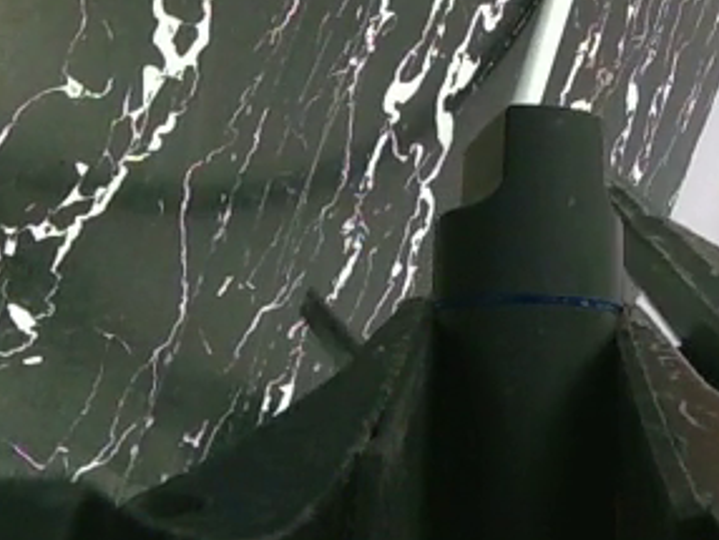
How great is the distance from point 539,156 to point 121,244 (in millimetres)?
231

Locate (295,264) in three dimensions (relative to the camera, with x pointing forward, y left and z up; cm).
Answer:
(40.8, 2.4, 0.3)

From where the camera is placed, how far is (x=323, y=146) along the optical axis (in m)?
0.389

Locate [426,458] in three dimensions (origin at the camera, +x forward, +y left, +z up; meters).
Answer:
(0.119, -0.008, -0.022)

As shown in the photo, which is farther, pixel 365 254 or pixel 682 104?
pixel 682 104

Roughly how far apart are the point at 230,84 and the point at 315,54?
4.2 centimetres

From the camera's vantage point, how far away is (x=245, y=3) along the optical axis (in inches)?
12.83

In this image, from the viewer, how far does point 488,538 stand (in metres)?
0.115

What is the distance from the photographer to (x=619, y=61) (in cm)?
58.4

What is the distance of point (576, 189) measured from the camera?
12.1 cm

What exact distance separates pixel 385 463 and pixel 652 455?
2.3 cm

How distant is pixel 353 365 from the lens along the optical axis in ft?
0.375

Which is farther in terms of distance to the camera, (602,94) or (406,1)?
(602,94)

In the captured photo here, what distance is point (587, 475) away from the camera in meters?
0.116

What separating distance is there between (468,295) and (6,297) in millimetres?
214

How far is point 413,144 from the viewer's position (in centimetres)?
43.9

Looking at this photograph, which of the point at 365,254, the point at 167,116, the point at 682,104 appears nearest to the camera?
the point at 167,116

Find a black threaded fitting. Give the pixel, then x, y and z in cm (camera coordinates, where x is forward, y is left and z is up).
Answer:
(526,405), at (11.6, -2.0, -1.6)
